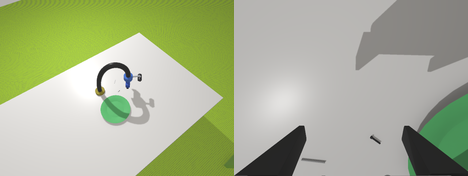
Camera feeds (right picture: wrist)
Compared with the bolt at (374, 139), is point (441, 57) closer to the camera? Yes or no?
yes
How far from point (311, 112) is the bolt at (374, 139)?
roughly 4.3 inches
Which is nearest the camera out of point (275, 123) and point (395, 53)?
point (395, 53)
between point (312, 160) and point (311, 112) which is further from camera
point (312, 160)
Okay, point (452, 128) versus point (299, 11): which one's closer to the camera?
point (299, 11)
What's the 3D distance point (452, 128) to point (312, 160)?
roughly 9.3 inches
